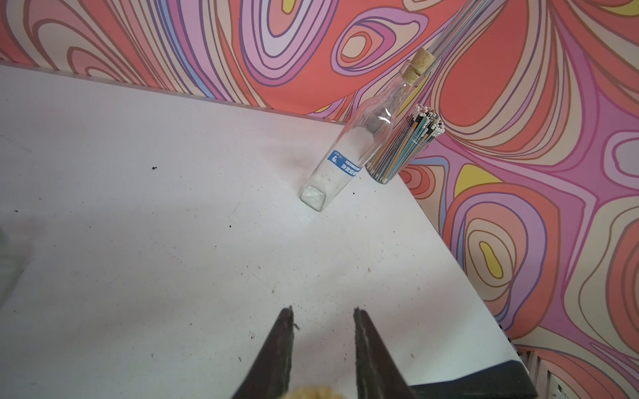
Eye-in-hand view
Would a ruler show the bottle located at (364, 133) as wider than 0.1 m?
No
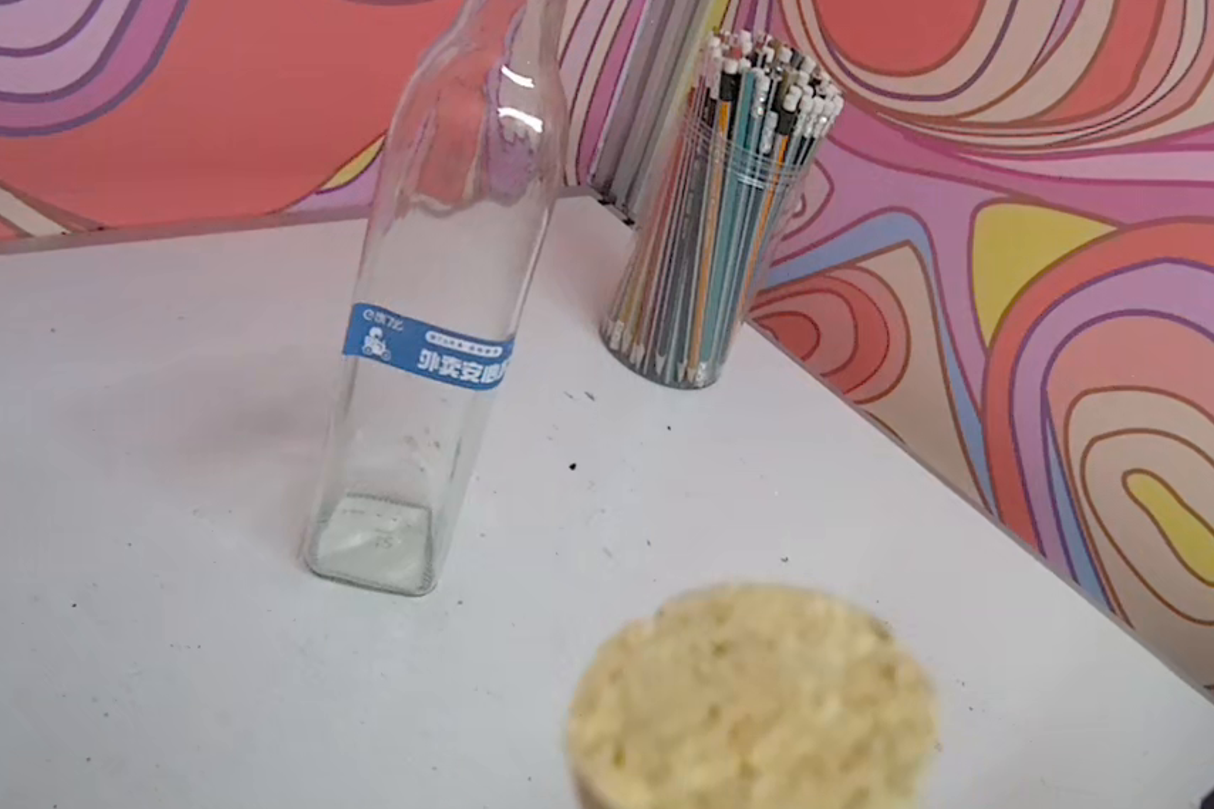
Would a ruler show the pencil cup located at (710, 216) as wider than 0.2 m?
No
